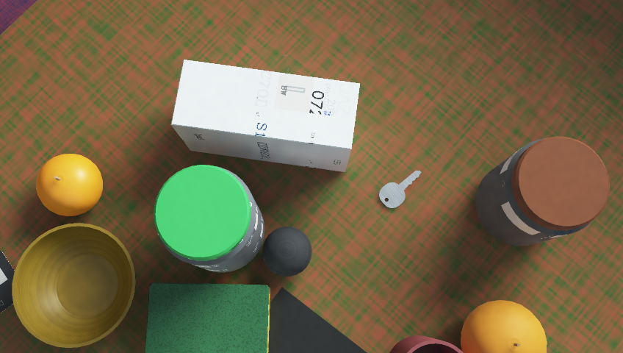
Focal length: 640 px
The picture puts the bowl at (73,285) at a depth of sixty-three centimetres.
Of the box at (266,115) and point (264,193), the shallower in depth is the box at (266,115).
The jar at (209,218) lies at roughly fifty-one centimetres from the camera.
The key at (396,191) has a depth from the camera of sixty-five centimetres.
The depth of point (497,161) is sixty-six centimetres.
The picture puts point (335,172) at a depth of sixty-six centimetres.
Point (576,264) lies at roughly sixty-four centimetres from the camera.
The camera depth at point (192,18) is sixty-nine centimetres.
